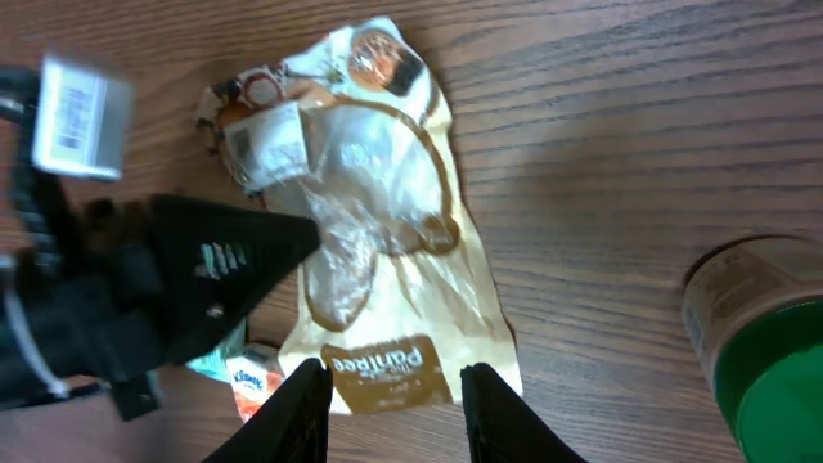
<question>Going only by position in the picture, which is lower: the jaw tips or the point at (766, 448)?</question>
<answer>The point at (766, 448)</answer>
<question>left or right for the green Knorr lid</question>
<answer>right</answer>
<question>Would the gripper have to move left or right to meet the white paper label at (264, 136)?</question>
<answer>left</answer>
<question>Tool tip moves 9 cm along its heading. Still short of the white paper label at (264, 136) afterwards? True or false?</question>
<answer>True</answer>
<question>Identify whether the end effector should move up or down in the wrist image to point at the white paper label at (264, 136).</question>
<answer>up</answer>
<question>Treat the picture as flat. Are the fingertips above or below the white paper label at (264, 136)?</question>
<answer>Below</answer>
